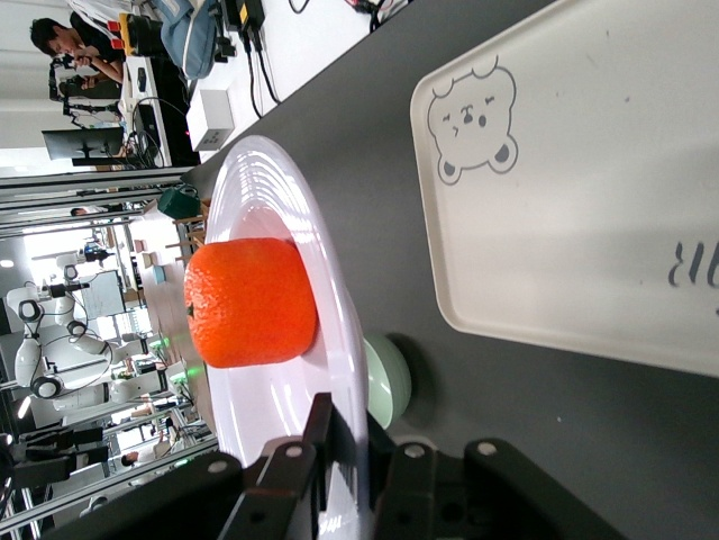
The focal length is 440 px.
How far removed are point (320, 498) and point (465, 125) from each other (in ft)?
1.222

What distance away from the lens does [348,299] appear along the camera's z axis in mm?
129

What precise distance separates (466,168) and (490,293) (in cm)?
12.6

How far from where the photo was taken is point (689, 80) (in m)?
0.266

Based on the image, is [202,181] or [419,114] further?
[202,181]

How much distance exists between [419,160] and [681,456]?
1.134 ft

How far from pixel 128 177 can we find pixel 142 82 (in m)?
0.880

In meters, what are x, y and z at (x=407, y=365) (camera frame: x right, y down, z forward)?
(0.060, 0.125, 0.585)

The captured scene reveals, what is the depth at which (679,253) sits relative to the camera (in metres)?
0.287

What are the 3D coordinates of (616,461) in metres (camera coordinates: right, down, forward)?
(0.209, 0.157, 0.356)

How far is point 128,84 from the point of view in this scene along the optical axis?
82.08 inches

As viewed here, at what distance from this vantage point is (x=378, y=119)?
536mm

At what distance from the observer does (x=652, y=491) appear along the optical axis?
0.336 m

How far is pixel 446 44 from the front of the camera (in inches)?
16.58

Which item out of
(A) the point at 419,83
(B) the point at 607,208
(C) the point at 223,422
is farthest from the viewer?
(A) the point at 419,83

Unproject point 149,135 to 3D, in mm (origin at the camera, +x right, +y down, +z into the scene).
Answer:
(-914, -584, 1855)

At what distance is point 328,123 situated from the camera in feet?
2.089

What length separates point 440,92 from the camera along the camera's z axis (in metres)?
0.436

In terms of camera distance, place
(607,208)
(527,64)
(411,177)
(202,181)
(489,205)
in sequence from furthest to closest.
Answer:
(202,181) → (411,177) → (489,205) → (527,64) → (607,208)

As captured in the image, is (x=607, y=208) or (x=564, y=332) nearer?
(x=607, y=208)

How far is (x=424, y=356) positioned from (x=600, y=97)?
348mm

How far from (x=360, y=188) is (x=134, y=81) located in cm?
186.9

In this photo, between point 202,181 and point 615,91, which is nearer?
point 615,91
